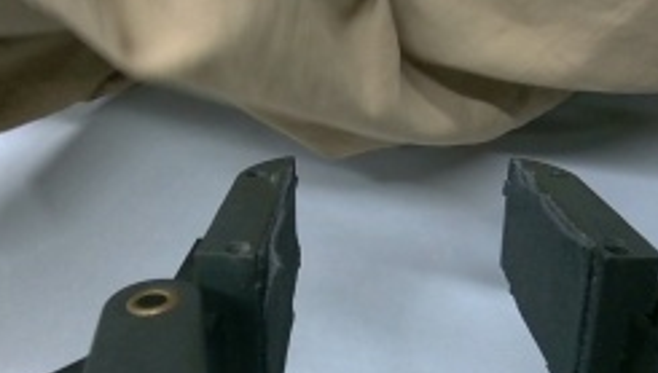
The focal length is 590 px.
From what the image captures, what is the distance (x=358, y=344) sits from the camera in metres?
0.15

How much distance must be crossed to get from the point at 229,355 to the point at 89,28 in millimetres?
99

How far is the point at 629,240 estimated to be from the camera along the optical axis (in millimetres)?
72

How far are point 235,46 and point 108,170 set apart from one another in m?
0.12

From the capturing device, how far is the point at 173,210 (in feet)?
0.67

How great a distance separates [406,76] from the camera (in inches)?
5.93

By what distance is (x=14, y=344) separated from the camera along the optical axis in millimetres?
189

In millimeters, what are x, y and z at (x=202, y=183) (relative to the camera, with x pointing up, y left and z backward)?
(1, 44, -209)

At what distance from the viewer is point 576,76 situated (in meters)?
0.14

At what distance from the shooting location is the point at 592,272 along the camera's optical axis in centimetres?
7.0

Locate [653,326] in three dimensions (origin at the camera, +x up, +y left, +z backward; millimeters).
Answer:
(-17, -39, -68)

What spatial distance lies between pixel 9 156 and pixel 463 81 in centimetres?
19.9

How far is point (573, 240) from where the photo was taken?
7.4 cm

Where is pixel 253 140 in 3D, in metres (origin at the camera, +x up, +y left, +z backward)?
(0.017, 0.027, -0.215)

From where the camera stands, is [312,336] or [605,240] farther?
[312,336]

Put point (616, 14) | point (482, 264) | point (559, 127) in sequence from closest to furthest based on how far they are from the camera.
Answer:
point (616, 14) → point (482, 264) → point (559, 127)

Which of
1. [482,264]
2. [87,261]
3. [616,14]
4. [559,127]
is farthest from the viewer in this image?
[87,261]

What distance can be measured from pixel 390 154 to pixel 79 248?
0.371 feet

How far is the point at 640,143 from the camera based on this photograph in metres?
0.17

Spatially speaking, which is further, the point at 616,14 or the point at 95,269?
the point at 95,269

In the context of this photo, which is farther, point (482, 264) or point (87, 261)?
point (87, 261)

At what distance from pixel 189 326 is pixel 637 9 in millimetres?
119

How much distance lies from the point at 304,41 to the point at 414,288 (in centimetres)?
7.2
